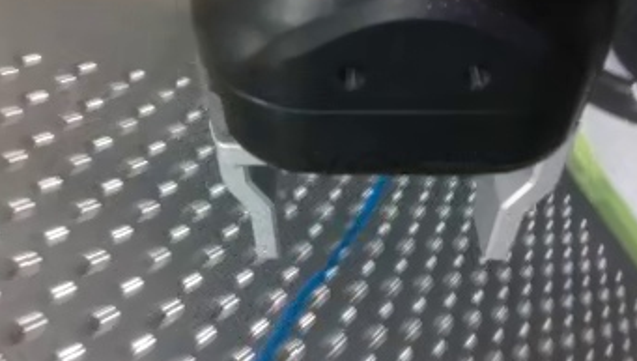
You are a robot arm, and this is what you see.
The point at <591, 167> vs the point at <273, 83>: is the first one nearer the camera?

No

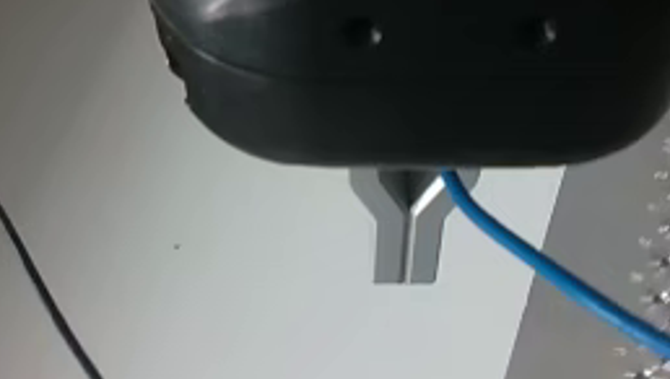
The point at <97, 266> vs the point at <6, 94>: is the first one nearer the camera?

Yes

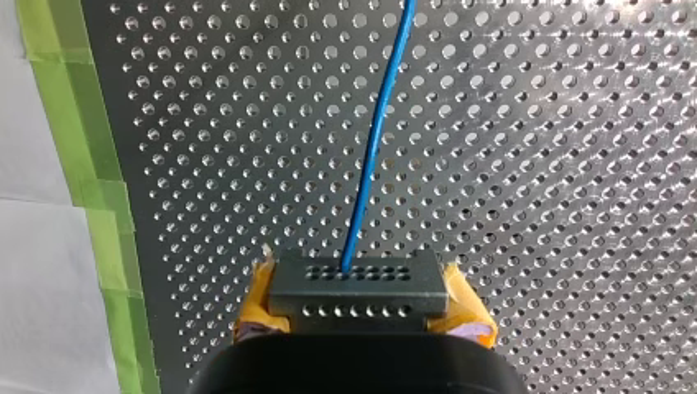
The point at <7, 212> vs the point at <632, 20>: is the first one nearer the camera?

No

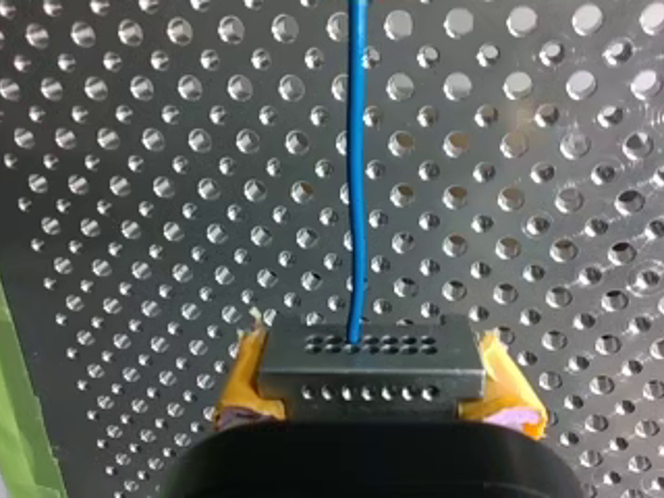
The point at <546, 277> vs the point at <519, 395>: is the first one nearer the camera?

No

